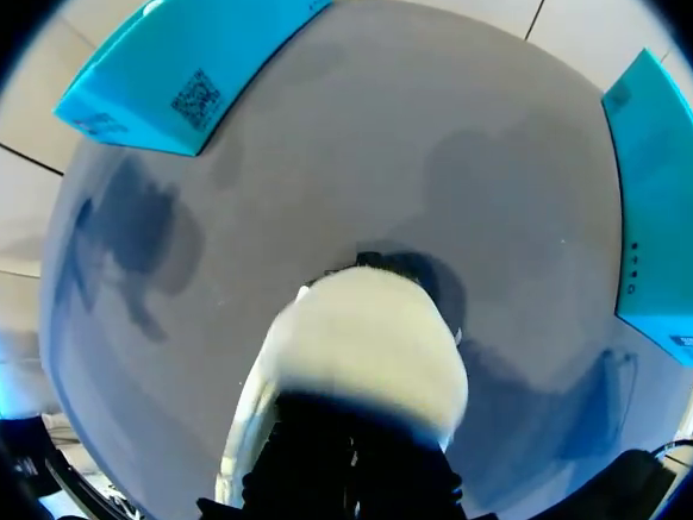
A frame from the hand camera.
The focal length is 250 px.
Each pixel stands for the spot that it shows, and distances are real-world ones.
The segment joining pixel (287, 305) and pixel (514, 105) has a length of 25.9 centimeters.
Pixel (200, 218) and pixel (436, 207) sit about 17.9 centimeters from each other.
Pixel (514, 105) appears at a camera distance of 15.9 centimeters.
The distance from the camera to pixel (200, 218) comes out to 17.8 centimeters.
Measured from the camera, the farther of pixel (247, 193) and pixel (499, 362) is pixel (247, 193).
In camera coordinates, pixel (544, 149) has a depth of 15.0 centimeters.
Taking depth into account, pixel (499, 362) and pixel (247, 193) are 21.7 centimeters apart.
